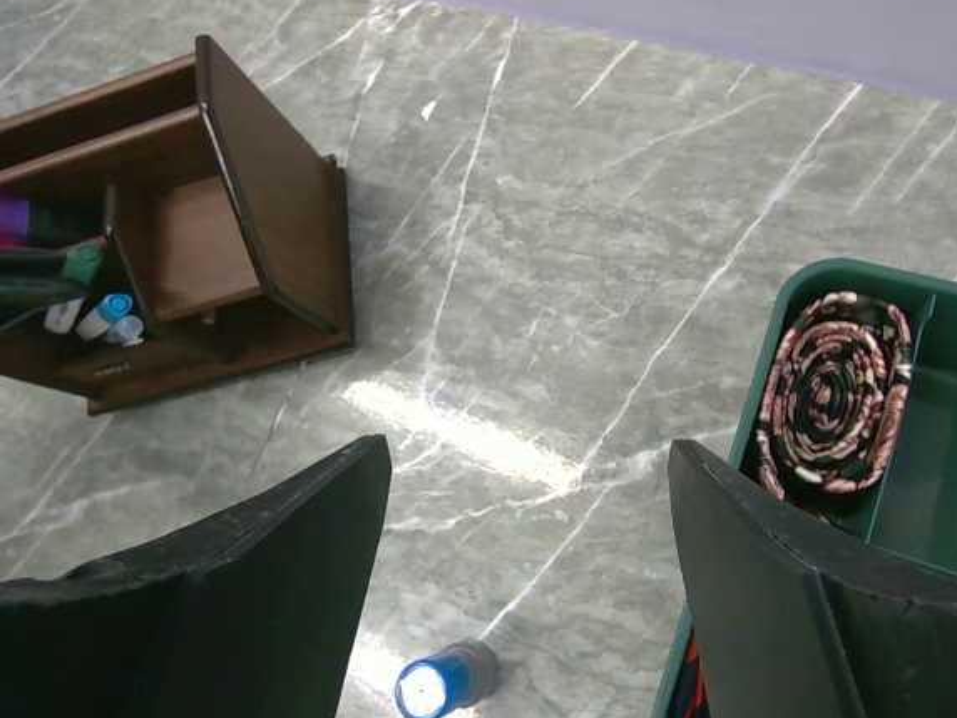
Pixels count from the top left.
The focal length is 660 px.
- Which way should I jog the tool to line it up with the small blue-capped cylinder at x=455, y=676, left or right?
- left
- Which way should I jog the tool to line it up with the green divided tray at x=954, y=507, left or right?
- right
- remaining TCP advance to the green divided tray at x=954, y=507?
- about 0.080 meters
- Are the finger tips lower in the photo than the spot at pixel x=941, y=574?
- no
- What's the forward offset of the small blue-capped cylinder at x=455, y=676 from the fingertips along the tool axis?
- about 0.005 meters
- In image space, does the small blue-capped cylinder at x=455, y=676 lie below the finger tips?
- yes
